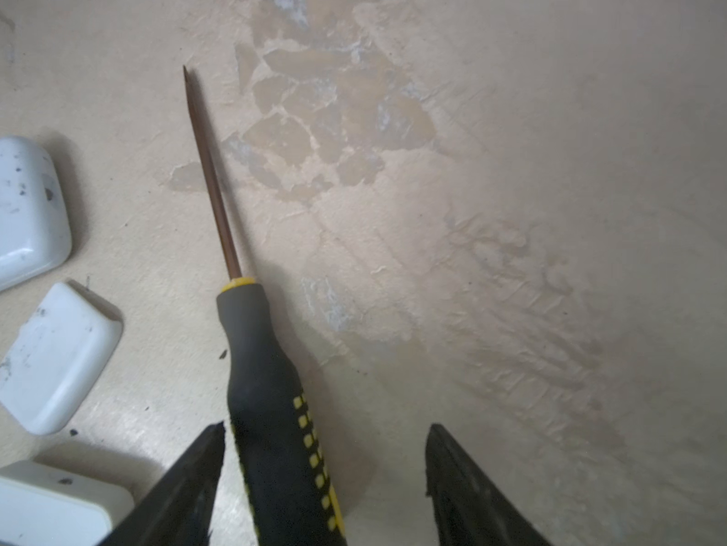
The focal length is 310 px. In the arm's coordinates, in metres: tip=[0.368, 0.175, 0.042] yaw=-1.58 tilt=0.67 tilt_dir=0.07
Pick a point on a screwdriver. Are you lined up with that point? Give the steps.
Screwdriver: at (288, 483)
Spot straight below the gripper: (323, 439)
Error right in the picture: about -0.011 m
Error up in the picture: about -0.011 m
Picture right, in the arm's axes = (cos(yaw), sin(yaw)) = (cos(-1.58), sin(-1.58)) = (-0.009, -1.000)
Picture up, in the arm's axes = (-sin(yaw), cos(yaw)) = (1.000, -0.009)
Move = error right * picture right + error up * picture up = -0.011 * (-0.009, -1.000) + (-0.011) * (1.000, -0.009) = (-0.011, 0.011) m
Goal = tip + move = (0.368, 0.175) + (-0.011, 0.011) = (0.357, 0.186) m
Length of the move = sqrt((-0.011)^2 + 0.011^2) = 0.016 m
Lined up (within 0.02 m)? 0.016 < 0.02, so yes
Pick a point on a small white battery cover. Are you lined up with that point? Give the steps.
Small white battery cover: at (41, 382)
Spot straight below the gripper: (323, 439)
Error right in the picture: about -0.112 m
Error up in the picture: about 0.015 m
Picture right, in the arm's axes = (cos(yaw), sin(yaw)) = (cos(-1.58), sin(-1.58)) = (-0.009, -1.000)
Picture up, in the arm's axes = (-sin(yaw), cos(yaw)) = (1.000, -0.009)
Move = error right * picture right + error up * picture up = -0.112 * (-0.009, -1.000) + 0.015 * (1.000, -0.009) = (0.016, 0.112) m
Goal = tip + move = (0.368, 0.175) + (0.016, 0.112) = (0.384, 0.287) m
Length of the move = sqrt(0.016^2 + 0.112^2) = 0.113 m
Lined up (within 0.02 m)? 0.113 >= 0.02, so no
